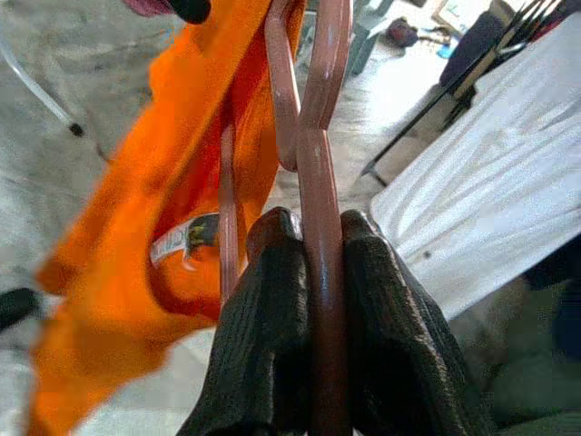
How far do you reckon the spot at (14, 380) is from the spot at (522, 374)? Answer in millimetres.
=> 1127 mm
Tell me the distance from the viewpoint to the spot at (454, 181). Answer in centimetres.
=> 86.4 cm
